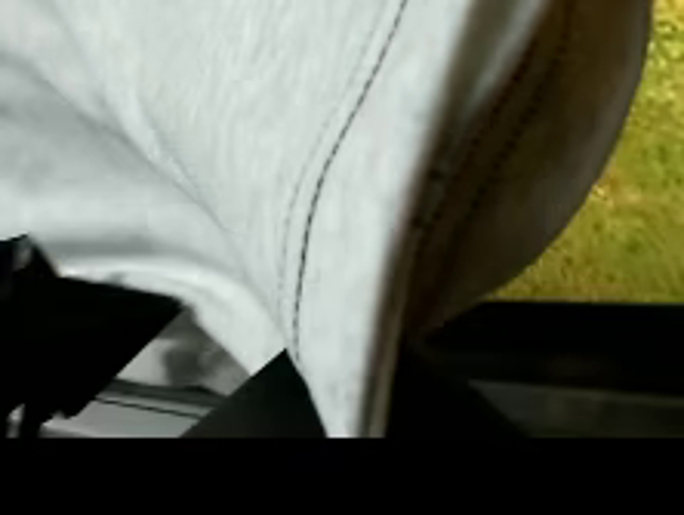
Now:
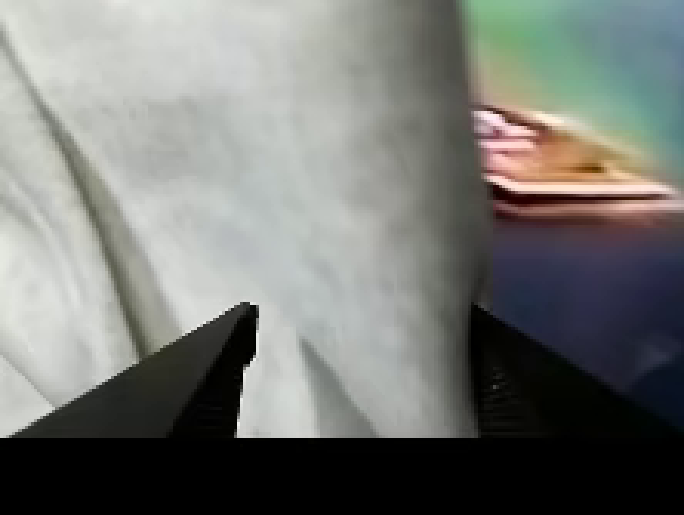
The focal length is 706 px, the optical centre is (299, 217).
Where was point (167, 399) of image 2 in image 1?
on the gripper
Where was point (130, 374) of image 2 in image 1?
on the gripper
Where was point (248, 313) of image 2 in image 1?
on the gripper
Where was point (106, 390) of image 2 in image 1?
on the gripper
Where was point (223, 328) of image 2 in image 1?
on the gripper
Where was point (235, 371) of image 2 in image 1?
on the gripper
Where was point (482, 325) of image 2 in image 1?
on the gripper
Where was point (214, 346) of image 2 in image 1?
on the gripper
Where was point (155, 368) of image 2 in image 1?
on the gripper
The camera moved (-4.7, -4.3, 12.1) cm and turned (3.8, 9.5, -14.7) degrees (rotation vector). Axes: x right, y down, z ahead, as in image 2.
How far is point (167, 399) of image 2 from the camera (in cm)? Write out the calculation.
In image 1: it moves with the camera, so can't triangulate
Depth ≈ 11.5 cm
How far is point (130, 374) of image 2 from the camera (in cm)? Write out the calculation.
In image 1: it moves with the camera, so can't triangulate
Depth ≈ 12.4 cm
